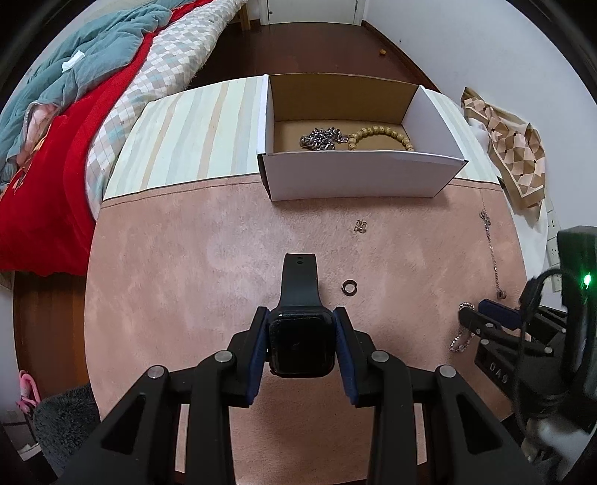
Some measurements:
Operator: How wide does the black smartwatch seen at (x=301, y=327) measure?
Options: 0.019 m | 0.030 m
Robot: 0.030 m
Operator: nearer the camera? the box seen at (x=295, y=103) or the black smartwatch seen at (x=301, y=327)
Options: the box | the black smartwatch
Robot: the black smartwatch
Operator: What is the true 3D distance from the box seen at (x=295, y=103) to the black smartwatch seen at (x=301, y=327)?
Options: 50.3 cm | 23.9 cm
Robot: 23.9 cm
